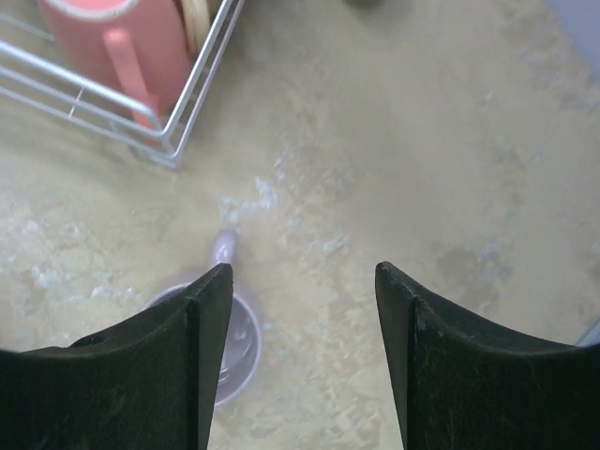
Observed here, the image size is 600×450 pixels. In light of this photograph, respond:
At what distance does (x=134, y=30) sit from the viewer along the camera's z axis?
8.24 inches

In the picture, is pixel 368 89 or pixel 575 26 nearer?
pixel 368 89

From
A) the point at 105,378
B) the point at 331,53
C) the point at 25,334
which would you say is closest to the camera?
the point at 105,378

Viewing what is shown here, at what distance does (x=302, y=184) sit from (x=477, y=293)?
8.85 inches

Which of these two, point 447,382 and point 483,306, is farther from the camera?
point 483,306

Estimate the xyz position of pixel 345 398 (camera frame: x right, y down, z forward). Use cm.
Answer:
(3.8, 16.6, 36.1)

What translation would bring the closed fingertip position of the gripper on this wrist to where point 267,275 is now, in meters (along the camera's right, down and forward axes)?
(-0.036, 0.027, 0.203)

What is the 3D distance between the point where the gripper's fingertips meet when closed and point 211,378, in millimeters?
54

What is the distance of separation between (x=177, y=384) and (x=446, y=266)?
356mm

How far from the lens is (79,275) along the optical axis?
319 mm

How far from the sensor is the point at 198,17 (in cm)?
24.9

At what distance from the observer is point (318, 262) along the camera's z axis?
14.32 inches

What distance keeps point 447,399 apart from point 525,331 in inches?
15.96

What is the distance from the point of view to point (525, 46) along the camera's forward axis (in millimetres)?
433

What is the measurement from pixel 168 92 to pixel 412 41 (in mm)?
279

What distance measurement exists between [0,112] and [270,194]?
24.3 centimetres

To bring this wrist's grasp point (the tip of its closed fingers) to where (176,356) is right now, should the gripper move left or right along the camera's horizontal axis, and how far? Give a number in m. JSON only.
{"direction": "left", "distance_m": 0.029}

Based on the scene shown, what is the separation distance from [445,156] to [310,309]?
221mm

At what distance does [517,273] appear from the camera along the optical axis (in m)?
0.41

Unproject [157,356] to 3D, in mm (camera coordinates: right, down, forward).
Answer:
(-30, 26, 75)

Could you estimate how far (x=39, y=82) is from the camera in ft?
1.05

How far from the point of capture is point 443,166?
0.40 meters

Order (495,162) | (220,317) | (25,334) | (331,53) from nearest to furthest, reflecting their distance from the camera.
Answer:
(220,317) → (25,334) → (331,53) → (495,162)

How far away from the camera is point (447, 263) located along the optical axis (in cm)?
39.3

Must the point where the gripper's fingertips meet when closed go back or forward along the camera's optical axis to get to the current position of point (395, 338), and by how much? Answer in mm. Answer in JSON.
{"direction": "back", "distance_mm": 32}

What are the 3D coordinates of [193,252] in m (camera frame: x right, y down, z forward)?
(-0.104, 0.021, 0.340)

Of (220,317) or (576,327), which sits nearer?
(220,317)
